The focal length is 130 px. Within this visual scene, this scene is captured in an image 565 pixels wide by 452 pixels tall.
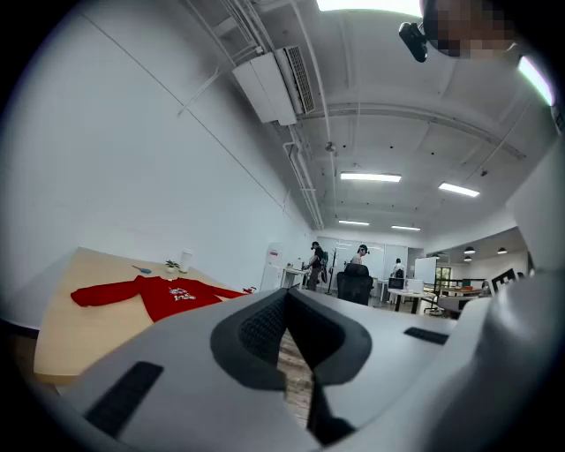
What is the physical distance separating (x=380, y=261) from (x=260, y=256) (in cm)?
493.9

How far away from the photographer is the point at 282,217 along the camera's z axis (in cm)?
318.8

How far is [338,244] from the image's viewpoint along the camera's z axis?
5301 millimetres

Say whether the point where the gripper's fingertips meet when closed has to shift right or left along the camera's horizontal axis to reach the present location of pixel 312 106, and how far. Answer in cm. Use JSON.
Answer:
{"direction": "right", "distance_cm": 36.7}

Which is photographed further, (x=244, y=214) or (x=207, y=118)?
(x=244, y=214)

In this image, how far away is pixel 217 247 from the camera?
1.494 m

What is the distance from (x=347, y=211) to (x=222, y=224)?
213.58 inches

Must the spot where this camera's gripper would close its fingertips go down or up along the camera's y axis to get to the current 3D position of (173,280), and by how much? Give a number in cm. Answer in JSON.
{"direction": "down", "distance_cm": 28.4}

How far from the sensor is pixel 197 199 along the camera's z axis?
3.888 feet

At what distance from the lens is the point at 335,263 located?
16.743ft

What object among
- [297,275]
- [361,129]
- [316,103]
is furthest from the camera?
[297,275]

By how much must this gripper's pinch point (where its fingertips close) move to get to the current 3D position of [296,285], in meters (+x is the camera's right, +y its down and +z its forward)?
(0.407, 2.169, 4.541)

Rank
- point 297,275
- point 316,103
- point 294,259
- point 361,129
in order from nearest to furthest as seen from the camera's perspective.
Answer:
point 316,103
point 361,129
point 294,259
point 297,275

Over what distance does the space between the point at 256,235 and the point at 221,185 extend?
105.7 cm

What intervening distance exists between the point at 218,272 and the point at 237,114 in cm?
211.4

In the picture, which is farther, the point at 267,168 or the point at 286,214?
the point at 286,214

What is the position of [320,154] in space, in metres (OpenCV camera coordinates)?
(0.903, -1.790, 3.063)

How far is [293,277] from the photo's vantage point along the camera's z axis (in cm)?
441.2

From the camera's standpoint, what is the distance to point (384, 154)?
2516 millimetres

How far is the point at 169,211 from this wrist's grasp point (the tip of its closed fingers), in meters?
1.307

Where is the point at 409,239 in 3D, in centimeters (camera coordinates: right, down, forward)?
(531.5, 62.0, 448.4)

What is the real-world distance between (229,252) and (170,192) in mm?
1026

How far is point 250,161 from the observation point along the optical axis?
187.6 centimetres

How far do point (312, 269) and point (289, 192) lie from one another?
85.72 inches

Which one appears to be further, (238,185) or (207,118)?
(238,185)

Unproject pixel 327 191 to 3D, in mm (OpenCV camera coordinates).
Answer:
(1639, -1301, 4870)

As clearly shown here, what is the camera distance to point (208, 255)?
1371 millimetres
